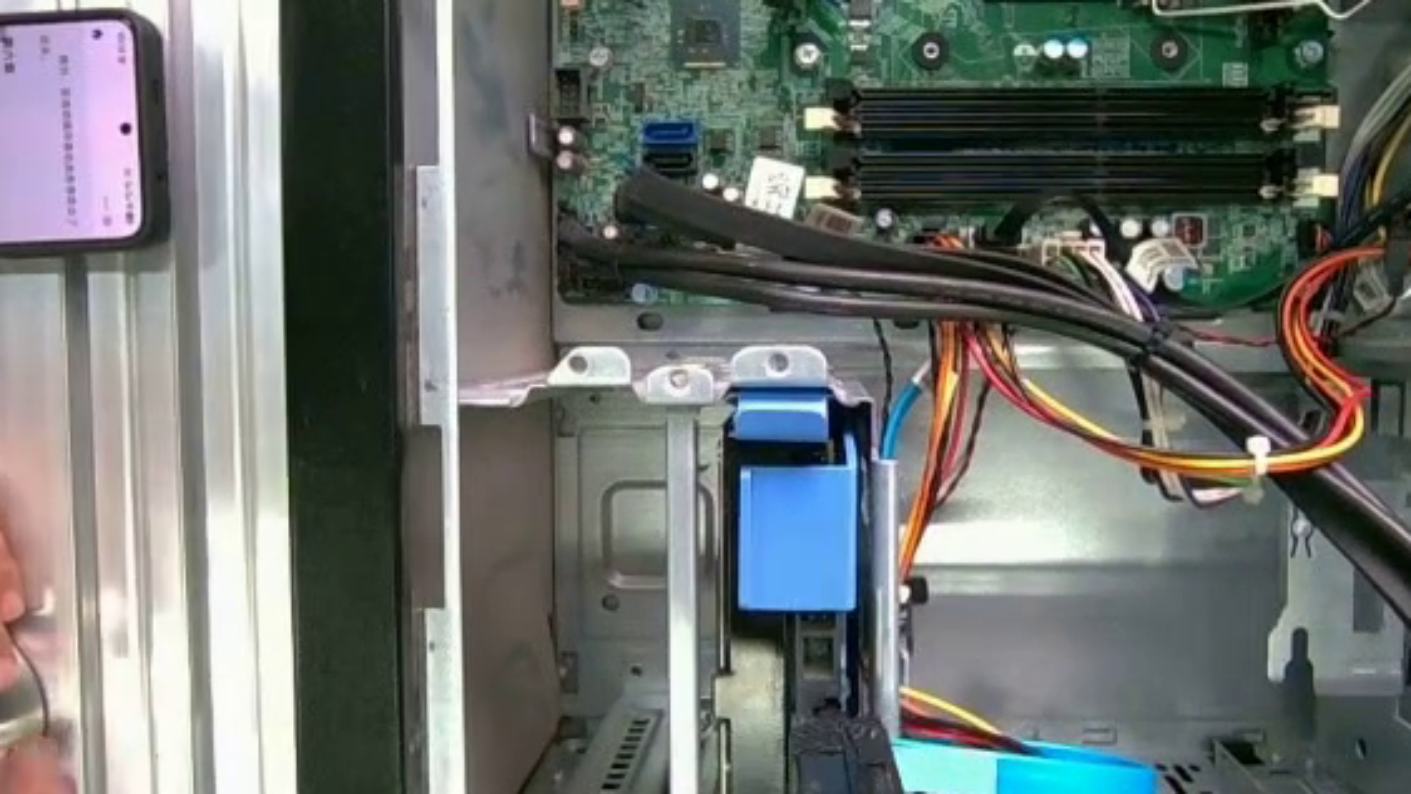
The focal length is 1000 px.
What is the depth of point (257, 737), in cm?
34.7
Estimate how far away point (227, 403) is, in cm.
34.2
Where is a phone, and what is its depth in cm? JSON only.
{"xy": [66, 131], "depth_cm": 32.7}
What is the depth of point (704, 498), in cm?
18.5
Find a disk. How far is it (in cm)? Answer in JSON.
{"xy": [799, 521], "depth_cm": 18.0}
